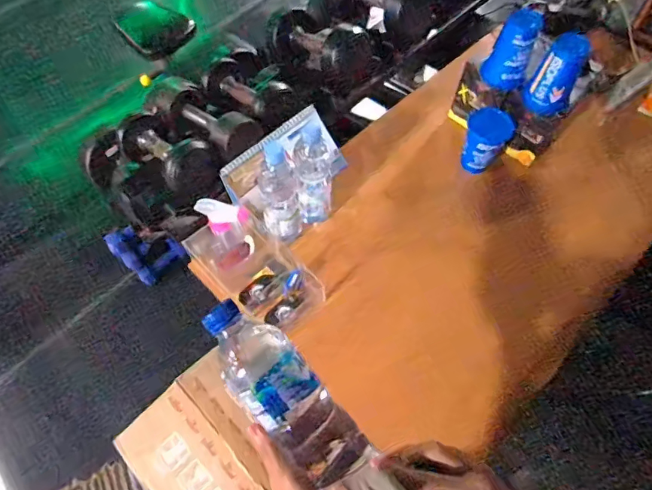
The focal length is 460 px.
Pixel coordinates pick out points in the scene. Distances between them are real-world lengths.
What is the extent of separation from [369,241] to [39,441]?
4.387 feet

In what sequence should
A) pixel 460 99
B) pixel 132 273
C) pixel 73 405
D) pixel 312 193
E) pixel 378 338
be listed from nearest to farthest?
pixel 312 193 → pixel 378 338 → pixel 460 99 → pixel 73 405 → pixel 132 273

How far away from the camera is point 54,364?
1.585 meters

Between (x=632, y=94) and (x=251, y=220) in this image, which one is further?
(x=632, y=94)

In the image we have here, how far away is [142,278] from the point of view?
170.2 centimetres

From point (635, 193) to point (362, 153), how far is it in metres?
0.556

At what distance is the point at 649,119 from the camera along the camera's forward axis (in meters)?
1.147

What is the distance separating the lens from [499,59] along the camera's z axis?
876 mm

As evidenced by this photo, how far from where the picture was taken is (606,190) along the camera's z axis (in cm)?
95.1

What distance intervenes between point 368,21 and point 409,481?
1.154m

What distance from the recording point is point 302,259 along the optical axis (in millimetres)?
920

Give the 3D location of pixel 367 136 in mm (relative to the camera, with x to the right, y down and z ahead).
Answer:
(96, -251, 1061)

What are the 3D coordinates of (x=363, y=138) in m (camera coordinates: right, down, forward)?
(0.086, -0.245, 1.056)

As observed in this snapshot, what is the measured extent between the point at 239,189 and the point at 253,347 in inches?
21.21

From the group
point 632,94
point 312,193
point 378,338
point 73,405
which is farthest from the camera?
point 73,405

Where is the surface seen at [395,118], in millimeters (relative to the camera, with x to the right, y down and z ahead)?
(163, -298, 1082)

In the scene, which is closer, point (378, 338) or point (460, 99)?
point (378, 338)

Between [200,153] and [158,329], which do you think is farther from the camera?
[158,329]

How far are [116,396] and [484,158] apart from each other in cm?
140.4

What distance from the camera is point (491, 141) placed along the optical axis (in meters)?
0.922

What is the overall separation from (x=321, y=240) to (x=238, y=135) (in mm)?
261

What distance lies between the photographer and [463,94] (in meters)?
1.024

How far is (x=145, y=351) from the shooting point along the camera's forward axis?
1.654 meters
